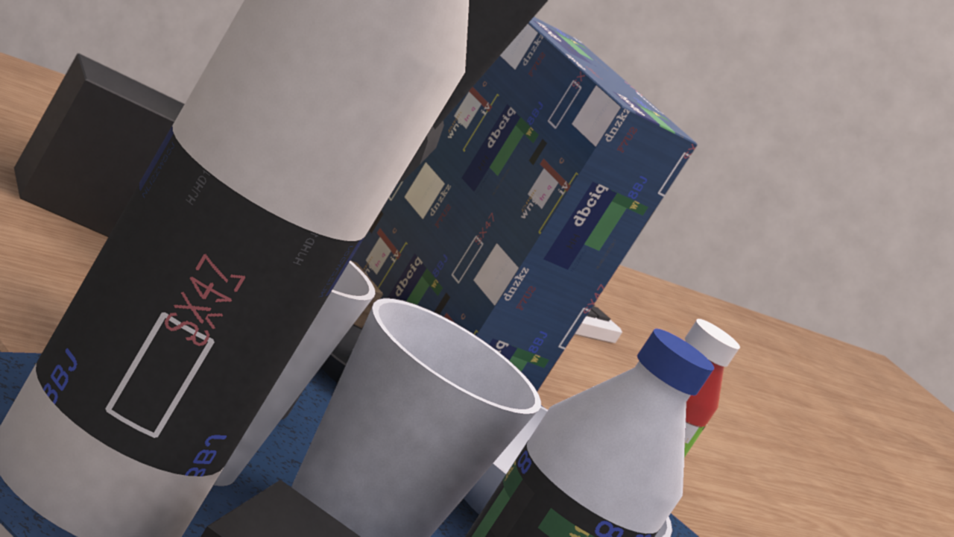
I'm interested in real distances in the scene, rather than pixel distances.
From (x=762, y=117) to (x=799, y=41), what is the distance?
0.149 metres

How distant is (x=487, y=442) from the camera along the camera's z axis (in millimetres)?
871

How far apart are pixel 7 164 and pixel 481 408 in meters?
0.400

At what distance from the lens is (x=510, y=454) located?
1117mm

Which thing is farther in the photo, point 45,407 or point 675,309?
point 675,309

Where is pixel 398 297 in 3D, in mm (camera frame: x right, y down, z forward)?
(-48, 18, 1191)

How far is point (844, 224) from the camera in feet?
11.473

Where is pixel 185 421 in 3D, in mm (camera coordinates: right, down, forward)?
(-114, 60, 771)

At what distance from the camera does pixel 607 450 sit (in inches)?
31.83

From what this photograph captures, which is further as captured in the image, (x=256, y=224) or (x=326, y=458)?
(x=326, y=458)

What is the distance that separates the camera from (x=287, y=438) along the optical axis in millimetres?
992

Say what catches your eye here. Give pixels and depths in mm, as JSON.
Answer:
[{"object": "cup", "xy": [412, 424], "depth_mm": 860}]

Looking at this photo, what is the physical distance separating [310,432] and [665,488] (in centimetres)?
25.8

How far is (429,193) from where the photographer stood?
120.1cm

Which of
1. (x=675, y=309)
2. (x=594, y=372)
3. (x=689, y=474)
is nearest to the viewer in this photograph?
(x=689, y=474)

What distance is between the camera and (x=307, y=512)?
802mm

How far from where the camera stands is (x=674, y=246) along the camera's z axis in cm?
359.8

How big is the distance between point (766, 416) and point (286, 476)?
2.416ft
